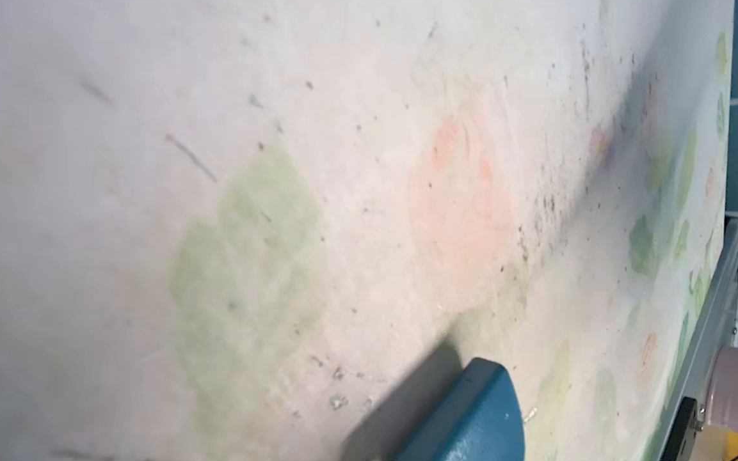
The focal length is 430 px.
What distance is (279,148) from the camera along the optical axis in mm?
81

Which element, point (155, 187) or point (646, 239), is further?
point (646, 239)

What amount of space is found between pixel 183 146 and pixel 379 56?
0.143ft

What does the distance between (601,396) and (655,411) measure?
13.9cm

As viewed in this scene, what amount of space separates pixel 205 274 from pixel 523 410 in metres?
0.13

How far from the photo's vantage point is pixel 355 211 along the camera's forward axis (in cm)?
9.2

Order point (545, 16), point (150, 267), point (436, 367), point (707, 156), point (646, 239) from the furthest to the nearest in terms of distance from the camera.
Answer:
point (707, 156) → point (646, 239) → point (545, 16) → point (436, 367) → point (150, 267)

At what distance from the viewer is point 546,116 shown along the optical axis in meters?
0.14

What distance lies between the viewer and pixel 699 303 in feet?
1.16

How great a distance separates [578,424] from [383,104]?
0.17m

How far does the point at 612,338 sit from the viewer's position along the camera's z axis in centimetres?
20.8

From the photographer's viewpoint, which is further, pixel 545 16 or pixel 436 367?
pixel 545 16

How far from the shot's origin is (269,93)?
0.08m

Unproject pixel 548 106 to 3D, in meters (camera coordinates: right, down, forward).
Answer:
(0.058, -0.036, 0.143)

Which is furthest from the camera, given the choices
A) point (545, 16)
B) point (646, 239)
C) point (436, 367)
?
point (646, 239)

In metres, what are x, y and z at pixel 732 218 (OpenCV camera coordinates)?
(0.404, -0.011, 0.456)

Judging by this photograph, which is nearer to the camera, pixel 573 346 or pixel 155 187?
pixel 155 187

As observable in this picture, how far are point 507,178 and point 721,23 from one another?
26.4 centimetres

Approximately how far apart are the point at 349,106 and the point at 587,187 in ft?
0.39

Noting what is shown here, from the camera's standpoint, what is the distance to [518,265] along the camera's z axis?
0.14 meters

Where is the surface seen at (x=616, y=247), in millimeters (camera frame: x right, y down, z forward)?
(118, 8, 197)

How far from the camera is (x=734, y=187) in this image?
0.44 meters

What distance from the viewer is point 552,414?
0.544 feet
